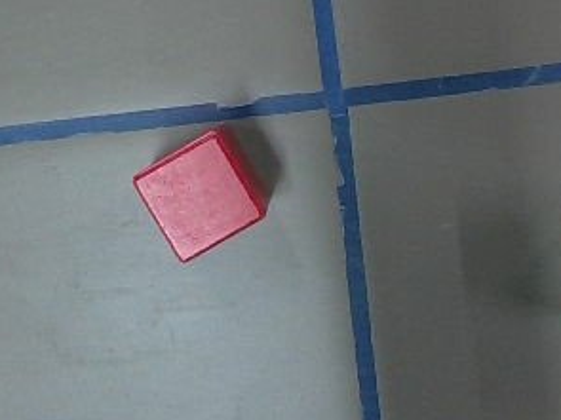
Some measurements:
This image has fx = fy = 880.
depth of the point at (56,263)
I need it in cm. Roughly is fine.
49 centimetres.
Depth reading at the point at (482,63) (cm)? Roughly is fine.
Approximately 46 centimetres.
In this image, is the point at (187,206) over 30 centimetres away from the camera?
Yep.
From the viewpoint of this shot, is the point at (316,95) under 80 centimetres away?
Yep.
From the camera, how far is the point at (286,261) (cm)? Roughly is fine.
48 centimetres from the camera.
